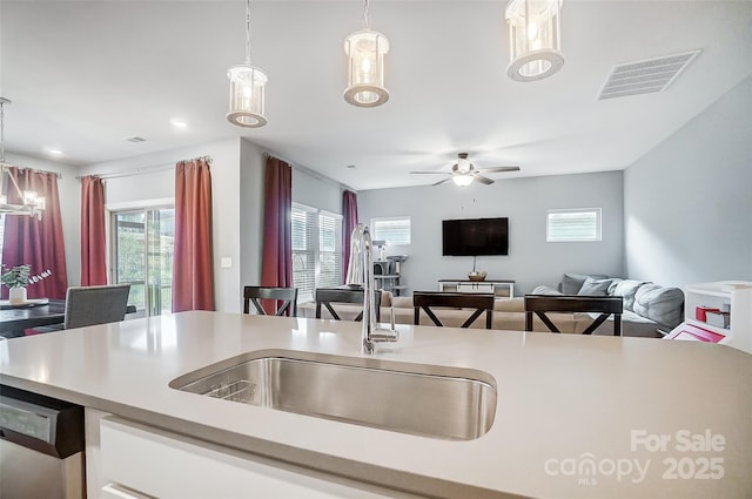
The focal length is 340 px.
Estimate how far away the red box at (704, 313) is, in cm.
198.7
